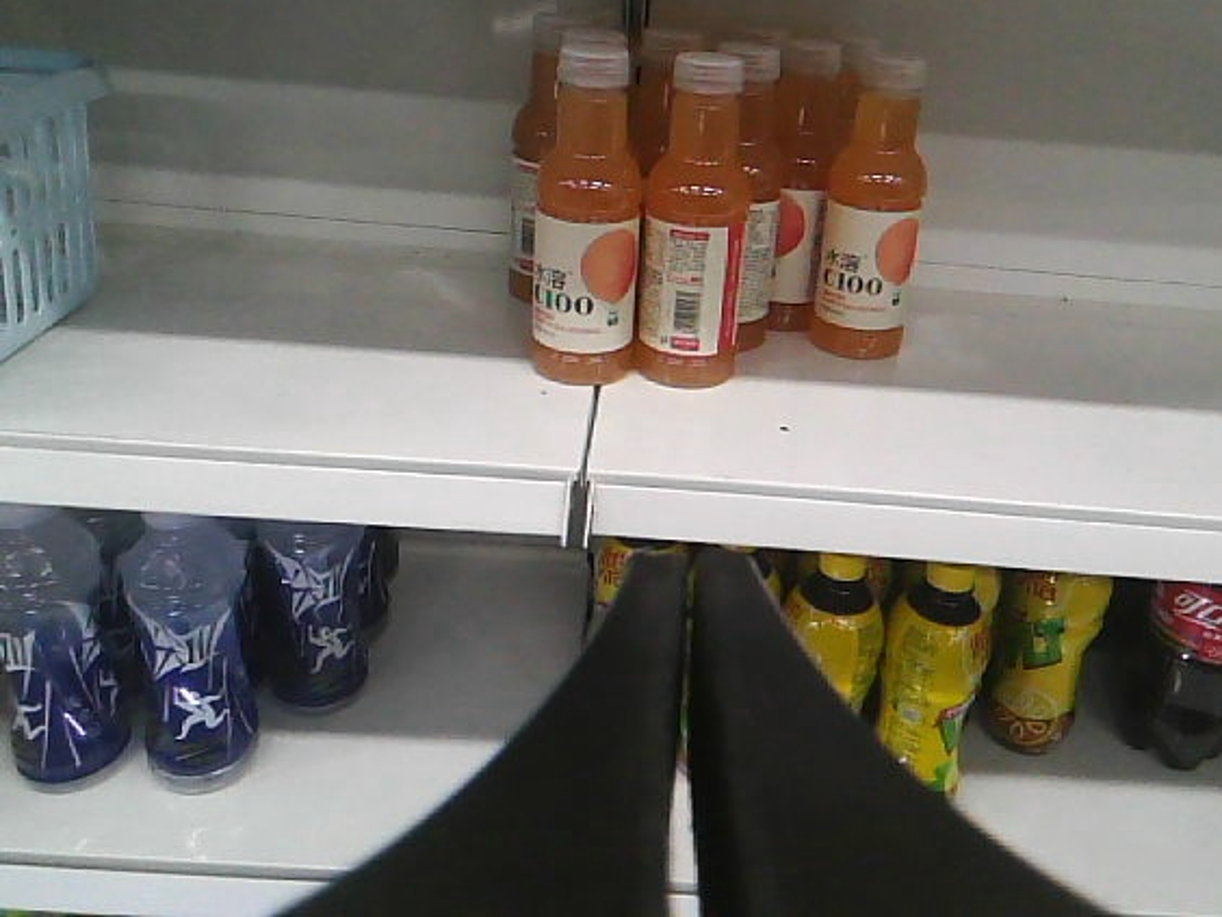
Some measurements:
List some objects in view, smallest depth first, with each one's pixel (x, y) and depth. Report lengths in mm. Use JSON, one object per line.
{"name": "orange juice bottle", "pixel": [590, 181], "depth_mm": 612}
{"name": "orange juice bottle", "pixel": [698, 198], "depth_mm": 619}
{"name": "orange juice bottle", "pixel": [761, 159], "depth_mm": 661}
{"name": "orange juice bottle", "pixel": [659, 46], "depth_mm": 663}
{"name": "dark blue bottle", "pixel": [183, 582], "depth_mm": 664}
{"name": "yellow bottle", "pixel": [835, 616], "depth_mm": 679}
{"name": "yellow bottle", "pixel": [930, 668], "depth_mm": 682}
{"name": "orange juice bottle", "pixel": [878, 183], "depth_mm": 685}
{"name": "dark blue bottle", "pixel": [68, 725], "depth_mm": 694}
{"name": "orange juice bottle", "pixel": [807, 89], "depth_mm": 710}
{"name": "orange juice bottle", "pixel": [534, 124], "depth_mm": 721}
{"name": "orange juice bottle", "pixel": [856, 48], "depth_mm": 721}
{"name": "dark blue bottle", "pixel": [310, 599], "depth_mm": 753}
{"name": "yellow bottle", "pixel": [1047, 621], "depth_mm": 759}

